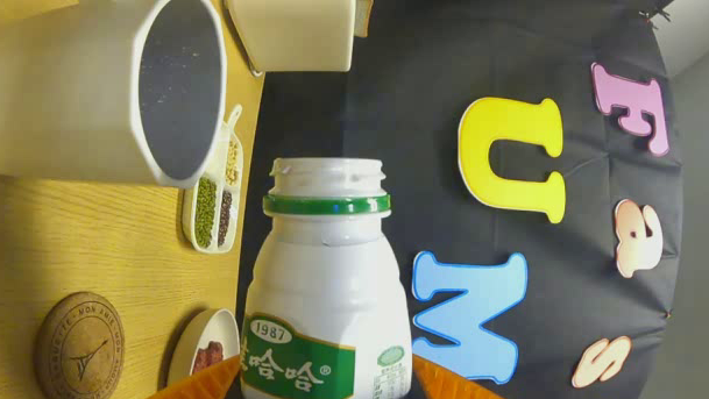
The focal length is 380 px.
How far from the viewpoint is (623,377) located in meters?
0.776

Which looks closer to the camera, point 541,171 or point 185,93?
point 185,93

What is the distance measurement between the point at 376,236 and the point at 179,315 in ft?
0.782

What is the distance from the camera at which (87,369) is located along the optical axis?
0.140m

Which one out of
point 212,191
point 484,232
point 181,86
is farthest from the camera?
point 484,232

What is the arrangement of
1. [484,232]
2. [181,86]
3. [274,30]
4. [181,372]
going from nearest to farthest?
[181,86] < [181,372] < [274,30] < [484,232]

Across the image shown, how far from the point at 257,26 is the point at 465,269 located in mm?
623

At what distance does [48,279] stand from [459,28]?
2.944ft

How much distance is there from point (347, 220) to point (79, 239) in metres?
0.149

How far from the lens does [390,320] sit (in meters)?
0.103

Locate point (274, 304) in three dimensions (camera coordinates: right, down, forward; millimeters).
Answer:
(-21, 32, 97)

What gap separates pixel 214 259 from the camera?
0.363m

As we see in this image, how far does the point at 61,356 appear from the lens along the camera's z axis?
0.403 feet

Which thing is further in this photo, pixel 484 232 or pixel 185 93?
pixel 484 232

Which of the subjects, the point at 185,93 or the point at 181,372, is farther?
the point at 181,372

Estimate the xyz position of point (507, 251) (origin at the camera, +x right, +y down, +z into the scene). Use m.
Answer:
(0.323, 0.124, 0.755)

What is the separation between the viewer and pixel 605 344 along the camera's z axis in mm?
762

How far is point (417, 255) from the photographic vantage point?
735mm

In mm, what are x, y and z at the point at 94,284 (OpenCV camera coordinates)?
(-140, 52, 168)

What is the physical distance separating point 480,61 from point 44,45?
0.854 metres

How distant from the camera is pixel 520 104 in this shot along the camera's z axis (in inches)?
30.61

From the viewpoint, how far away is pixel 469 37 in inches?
30.53

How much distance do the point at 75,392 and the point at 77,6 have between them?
189 mm
